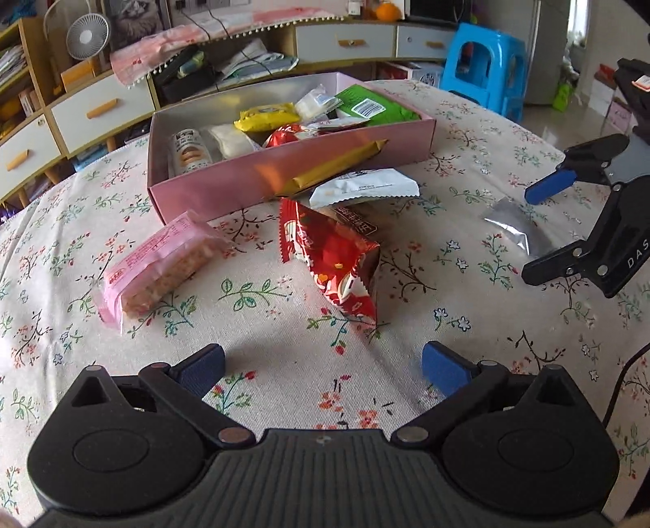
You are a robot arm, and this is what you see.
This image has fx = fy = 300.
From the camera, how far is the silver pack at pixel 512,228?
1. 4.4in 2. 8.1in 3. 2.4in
2. 8.1in
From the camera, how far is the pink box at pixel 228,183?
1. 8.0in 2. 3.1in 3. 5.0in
1. 8.0in
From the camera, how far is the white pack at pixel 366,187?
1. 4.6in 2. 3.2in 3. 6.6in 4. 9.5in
3. 6.6in
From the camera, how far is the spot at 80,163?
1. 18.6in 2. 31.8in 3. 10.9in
2. 31.8in
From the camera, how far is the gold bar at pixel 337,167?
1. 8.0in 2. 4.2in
1. 8.0in
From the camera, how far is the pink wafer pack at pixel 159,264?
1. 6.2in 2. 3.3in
1. 6.2in
